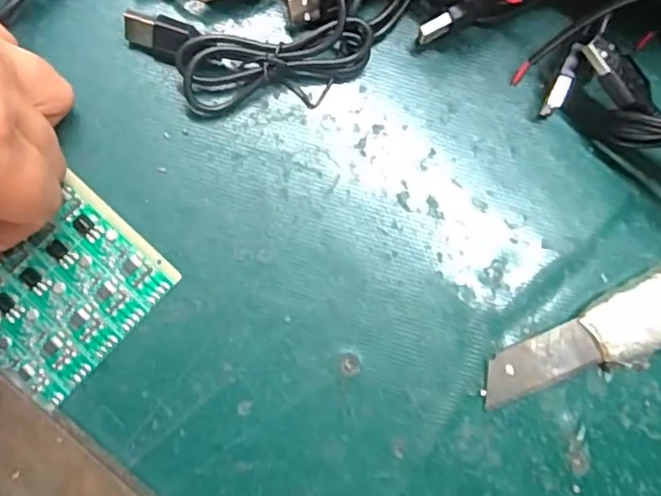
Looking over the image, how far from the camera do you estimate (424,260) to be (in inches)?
9.39

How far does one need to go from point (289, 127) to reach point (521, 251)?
10.2 cm

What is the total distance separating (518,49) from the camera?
25.7 centimetres

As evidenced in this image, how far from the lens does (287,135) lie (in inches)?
9.44

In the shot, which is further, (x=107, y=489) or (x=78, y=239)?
(x=78, y=239)

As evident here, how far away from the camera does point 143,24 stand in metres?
0.226

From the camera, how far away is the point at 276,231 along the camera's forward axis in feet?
0.771

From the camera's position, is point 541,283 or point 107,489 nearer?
point 107,489

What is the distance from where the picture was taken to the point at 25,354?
0.703 ft

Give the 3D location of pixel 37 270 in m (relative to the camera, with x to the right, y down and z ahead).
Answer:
(-0.109, 0.008, 0.218)

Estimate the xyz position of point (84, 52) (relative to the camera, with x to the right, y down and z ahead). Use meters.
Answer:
(-0.099, -0.079, 0.235)

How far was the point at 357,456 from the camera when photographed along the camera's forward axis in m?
0.225

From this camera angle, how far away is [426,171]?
0.800 feet

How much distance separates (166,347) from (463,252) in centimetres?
11.8

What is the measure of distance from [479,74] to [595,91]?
48 mm

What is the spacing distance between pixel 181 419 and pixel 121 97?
0.413ft

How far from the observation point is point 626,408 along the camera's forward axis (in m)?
0.241

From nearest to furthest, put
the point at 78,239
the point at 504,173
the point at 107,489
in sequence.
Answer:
the point at 107,489
the point at 78,239
the point at 504,173

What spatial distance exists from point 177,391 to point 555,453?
14.0cm

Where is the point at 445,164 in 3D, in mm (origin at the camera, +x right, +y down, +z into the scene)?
(45, -33, 245)

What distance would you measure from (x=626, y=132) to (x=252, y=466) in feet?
0.633

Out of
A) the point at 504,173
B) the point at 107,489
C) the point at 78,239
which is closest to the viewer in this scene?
the point at 107,489
